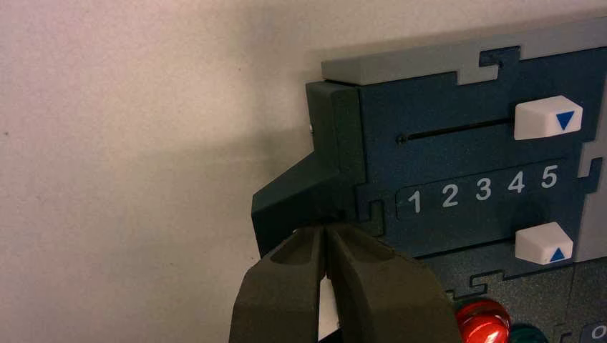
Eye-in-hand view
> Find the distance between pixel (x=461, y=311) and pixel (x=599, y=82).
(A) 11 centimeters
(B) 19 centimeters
(A)
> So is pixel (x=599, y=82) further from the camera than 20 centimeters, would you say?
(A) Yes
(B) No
(B)
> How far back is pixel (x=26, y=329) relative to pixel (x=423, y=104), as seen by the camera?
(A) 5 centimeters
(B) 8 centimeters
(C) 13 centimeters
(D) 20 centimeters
(A)
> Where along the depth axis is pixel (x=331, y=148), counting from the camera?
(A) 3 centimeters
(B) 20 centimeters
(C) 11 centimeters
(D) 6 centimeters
(C)
